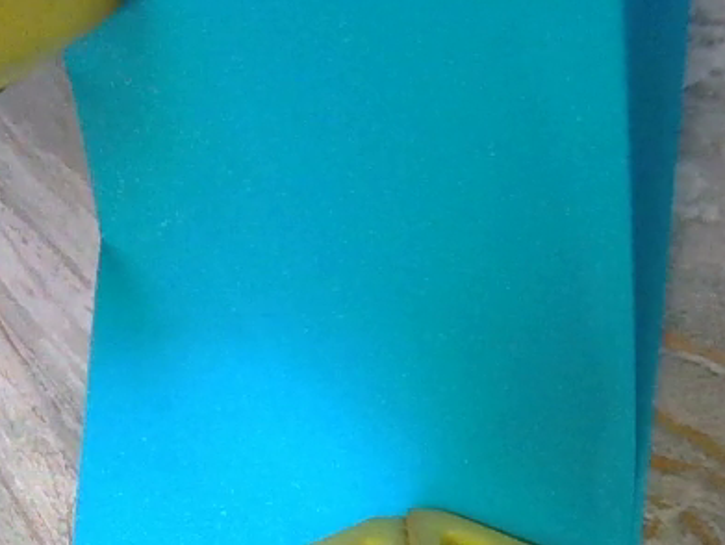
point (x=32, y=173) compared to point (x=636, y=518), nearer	point (x=636, y=518)
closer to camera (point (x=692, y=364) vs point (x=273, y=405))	point (x=692, y=364)
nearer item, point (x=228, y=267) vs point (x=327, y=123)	point (x=327, y=123)
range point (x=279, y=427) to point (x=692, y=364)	64 millimeters
